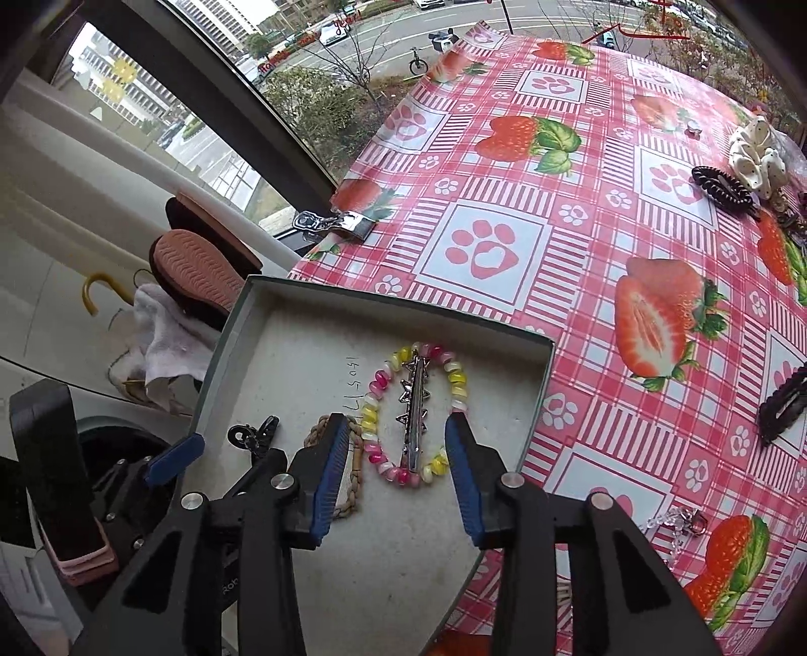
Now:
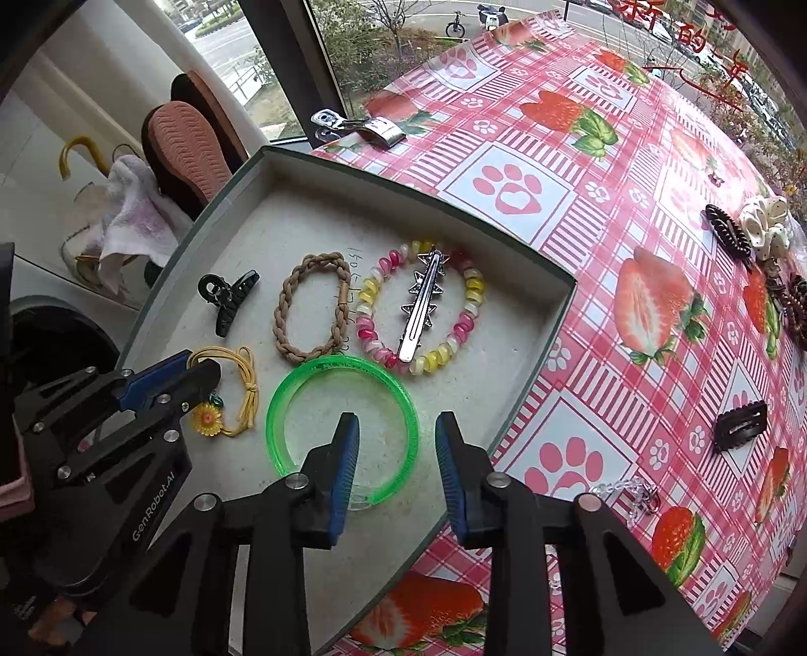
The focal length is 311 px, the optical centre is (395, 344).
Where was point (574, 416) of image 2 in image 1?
[591, 467]
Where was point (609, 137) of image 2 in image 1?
[571, 143]
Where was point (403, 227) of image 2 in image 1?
[388, 325]
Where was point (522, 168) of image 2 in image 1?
[491, 220]
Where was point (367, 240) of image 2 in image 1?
[360, 345]
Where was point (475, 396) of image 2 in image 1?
hidden
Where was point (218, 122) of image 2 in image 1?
[219, 236]
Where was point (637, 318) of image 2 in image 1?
[645, 340]
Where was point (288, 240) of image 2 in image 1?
[295, 359]
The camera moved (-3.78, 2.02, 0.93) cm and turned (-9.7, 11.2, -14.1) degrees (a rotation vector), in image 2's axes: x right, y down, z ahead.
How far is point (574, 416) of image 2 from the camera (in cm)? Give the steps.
In image 1: (591, 467)
Lens distortion: too large to triangulate
Depth by eye ≈ 14.2 cm
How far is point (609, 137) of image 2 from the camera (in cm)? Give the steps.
In image 1: (571, 143)
Lens distortion: too large to triangulate
Depth by eye ≈ 17.5 cm
